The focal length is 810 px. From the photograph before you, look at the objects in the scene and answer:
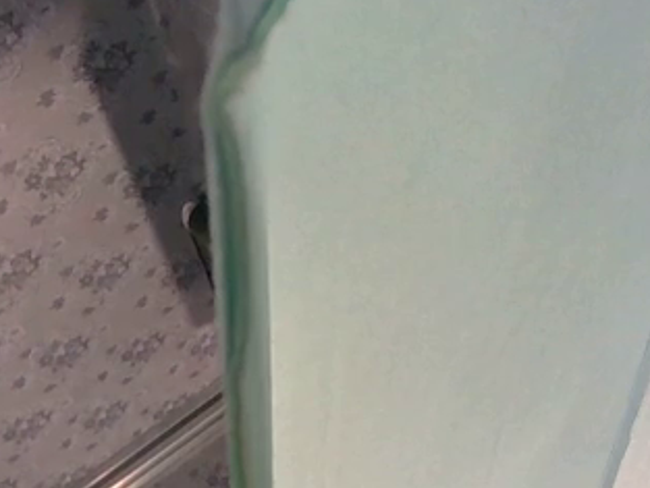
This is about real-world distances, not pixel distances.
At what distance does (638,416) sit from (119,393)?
67.0cm

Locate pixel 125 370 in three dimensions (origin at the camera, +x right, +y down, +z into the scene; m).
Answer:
(-0.193, 0.123, 0.766)

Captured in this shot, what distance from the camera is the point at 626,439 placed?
176 millimetres

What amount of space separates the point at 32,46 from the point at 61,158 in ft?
0.294

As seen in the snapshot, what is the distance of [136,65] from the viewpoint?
0.584 meters

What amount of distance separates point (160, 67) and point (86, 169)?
0.307ft

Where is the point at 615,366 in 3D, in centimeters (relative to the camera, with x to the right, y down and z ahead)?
(5.6, 2.4, 16.1)

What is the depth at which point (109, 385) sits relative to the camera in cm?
76.1

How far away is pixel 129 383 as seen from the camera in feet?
2.561

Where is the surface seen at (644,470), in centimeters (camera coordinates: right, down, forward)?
(7.2, 5.1, 18.5)

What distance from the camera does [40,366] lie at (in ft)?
2.251

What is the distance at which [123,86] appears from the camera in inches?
23.09

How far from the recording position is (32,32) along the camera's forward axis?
0.519m

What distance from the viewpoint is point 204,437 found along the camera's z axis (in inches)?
33.96

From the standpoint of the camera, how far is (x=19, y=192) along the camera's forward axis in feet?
1.894

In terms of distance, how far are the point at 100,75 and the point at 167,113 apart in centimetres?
6.9
